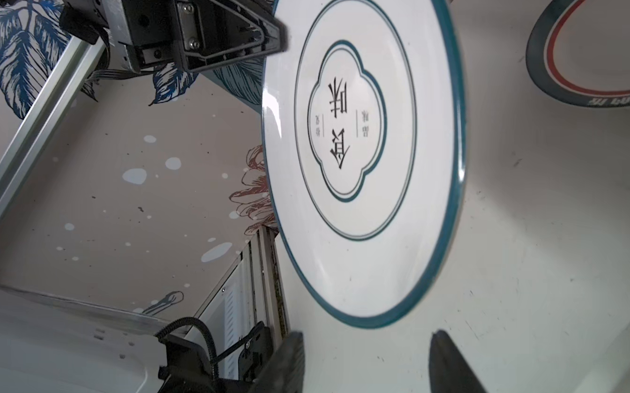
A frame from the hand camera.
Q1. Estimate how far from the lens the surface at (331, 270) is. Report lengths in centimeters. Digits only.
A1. 17.5

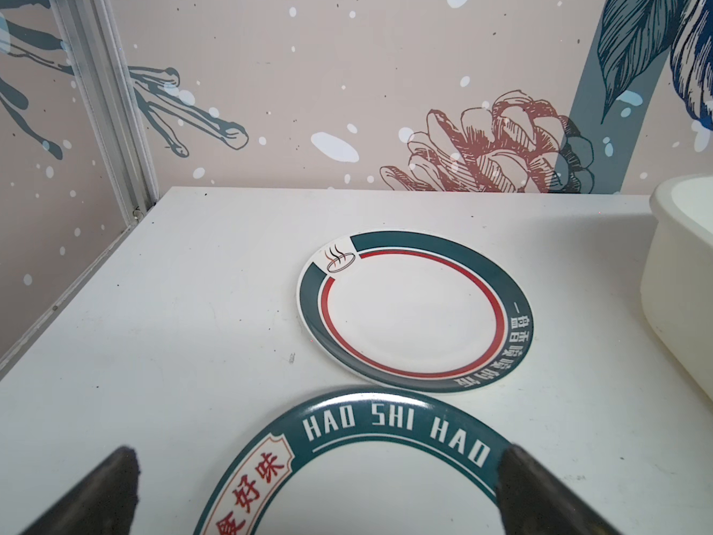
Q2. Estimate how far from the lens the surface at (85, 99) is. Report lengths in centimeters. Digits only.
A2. 37.9

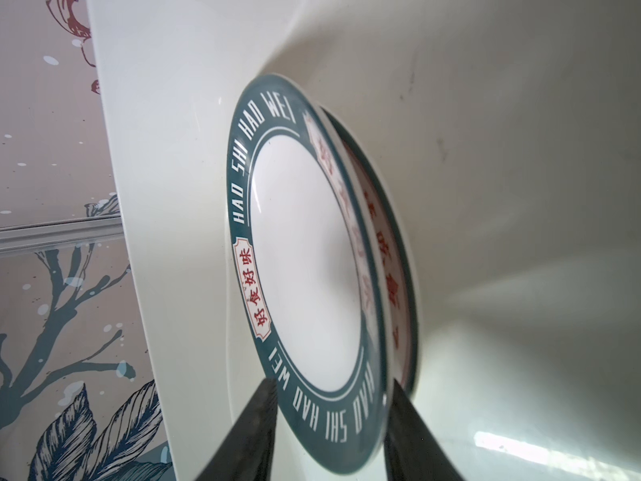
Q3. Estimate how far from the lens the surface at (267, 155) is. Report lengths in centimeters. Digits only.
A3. 15.1

